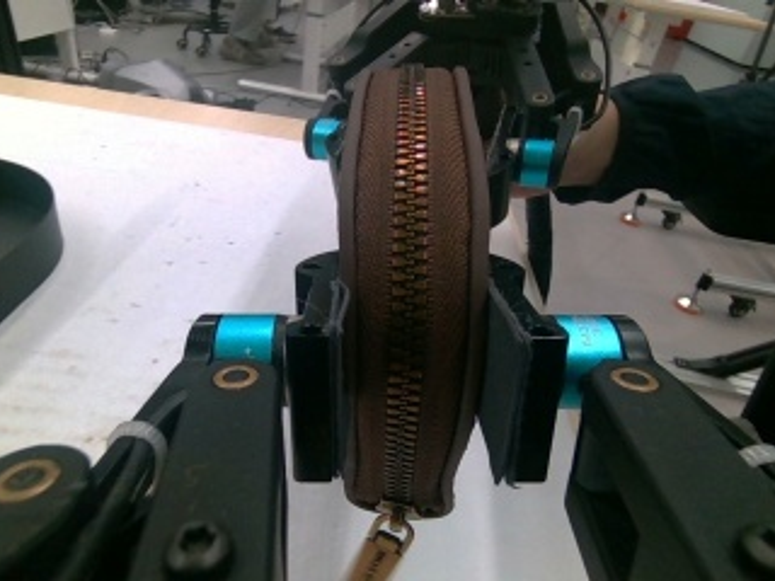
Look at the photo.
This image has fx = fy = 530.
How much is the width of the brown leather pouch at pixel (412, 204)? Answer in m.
My estimate is 0.022 m.

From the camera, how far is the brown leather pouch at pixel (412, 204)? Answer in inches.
Maybe 3.4 in.

